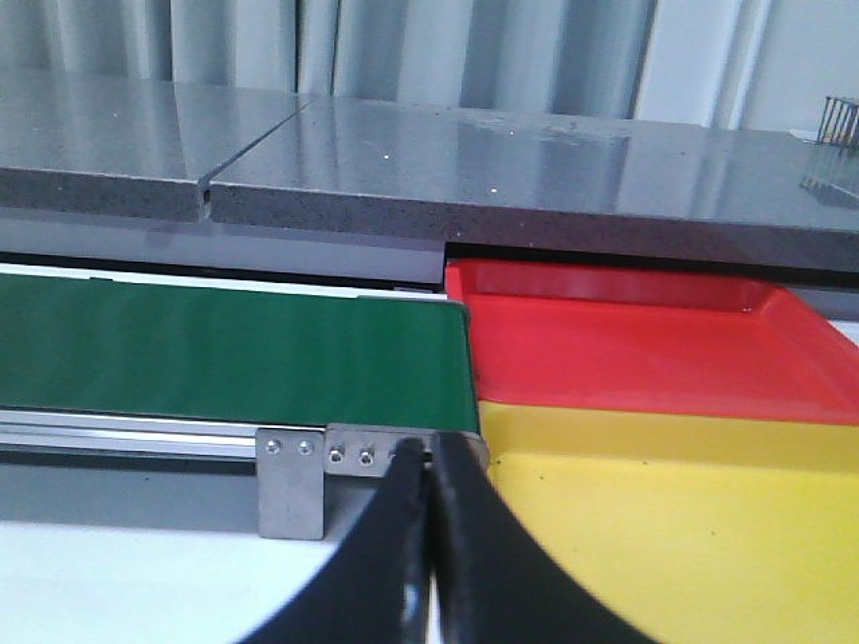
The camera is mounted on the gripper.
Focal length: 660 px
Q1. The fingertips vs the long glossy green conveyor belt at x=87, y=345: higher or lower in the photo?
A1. Lower.

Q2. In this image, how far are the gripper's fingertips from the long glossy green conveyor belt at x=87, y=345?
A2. 0.322 m.

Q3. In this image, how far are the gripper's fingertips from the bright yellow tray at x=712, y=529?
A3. 0.313 m.

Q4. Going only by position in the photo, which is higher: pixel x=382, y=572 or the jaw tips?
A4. The jaw tips.

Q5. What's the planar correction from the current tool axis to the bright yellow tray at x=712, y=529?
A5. Right: 0.155 m; down: 0.175 m.

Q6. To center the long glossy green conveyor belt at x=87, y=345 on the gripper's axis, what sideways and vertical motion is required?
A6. Left: 0.195 m; down: 0.081 m.

